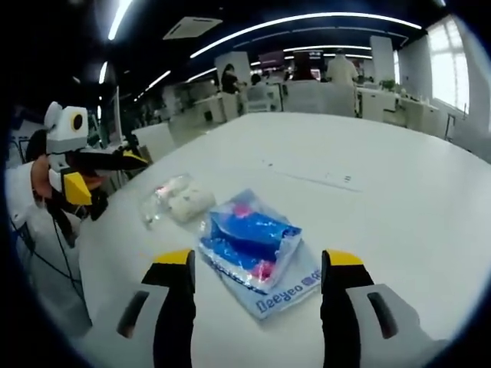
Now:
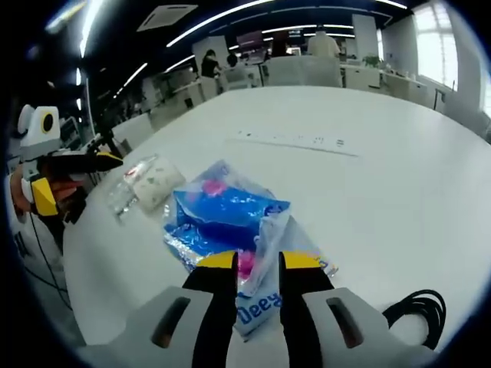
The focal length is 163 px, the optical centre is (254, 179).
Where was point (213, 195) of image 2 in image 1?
[241, 217]
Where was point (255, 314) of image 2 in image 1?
[269, 306]
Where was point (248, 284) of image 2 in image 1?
[265, 284]
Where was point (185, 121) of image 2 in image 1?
[209, 140]
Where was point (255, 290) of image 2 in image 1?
[271, 289]
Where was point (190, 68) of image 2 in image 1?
[212, 81]
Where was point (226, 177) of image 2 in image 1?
[252, 204]
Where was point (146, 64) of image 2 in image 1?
[169, 72]
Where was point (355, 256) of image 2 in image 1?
hidden
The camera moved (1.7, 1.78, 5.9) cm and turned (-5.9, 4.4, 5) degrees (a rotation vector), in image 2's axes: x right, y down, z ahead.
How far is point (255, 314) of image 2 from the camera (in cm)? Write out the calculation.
In image 1: (269, 306)
Lens distortion: too large to triangulate
Depth ≈ 9.4 cm
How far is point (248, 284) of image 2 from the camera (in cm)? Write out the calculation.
In image 1: (265, 284)
Lens distortion: too large to triangulate
Depth ≈ 11.7 cm
